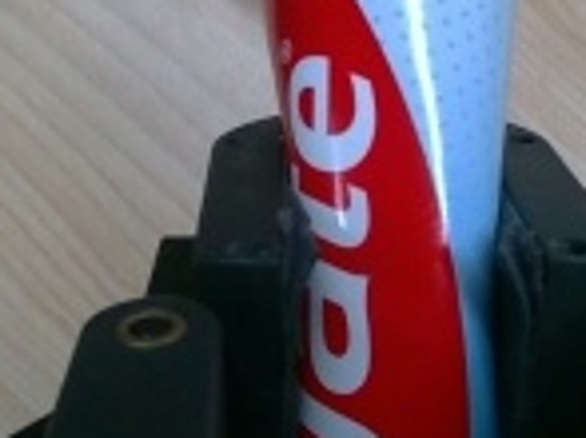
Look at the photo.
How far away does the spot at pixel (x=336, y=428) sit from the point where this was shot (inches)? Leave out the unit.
3.2

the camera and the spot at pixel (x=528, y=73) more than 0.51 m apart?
No.

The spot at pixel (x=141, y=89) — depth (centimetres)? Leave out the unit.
25.6

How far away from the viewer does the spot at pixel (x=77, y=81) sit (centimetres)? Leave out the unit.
25.9

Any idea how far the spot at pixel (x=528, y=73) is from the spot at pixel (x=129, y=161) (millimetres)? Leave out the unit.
117

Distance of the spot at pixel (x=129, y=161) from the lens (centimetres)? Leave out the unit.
25.1

